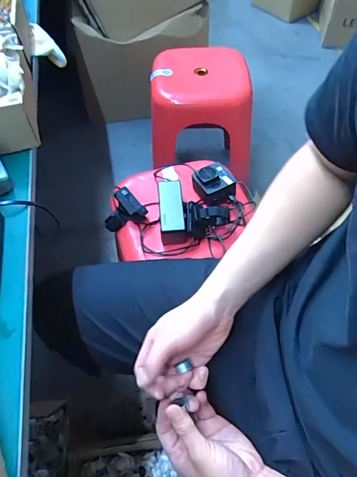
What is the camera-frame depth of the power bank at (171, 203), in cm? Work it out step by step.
Edges: (169, 180), (173, 232)
True size across the line of sight ≈ 10.6 cm
Size in pixels = √((173 - 169)² + (232 - 180)²) = 52 px
Focal length ≈ 360 px
Depth = focal length × true size / size in pixels = 360 × 10.6 / 52 = 73.4 cm
